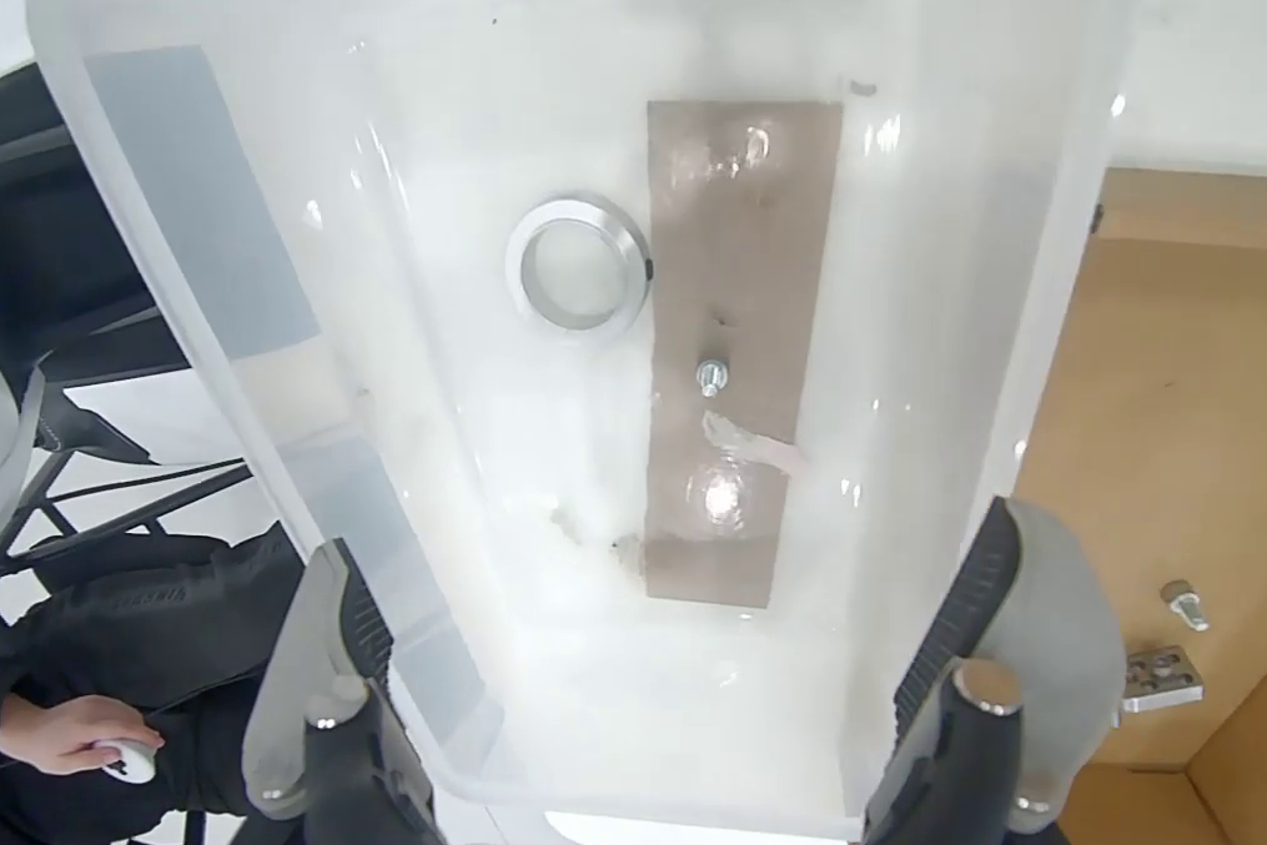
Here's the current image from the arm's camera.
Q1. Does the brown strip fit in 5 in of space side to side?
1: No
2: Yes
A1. 2: Yes

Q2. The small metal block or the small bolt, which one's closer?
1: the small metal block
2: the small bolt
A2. 2: the small bolt

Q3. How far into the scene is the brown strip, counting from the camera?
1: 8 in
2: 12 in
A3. 1: 8 in

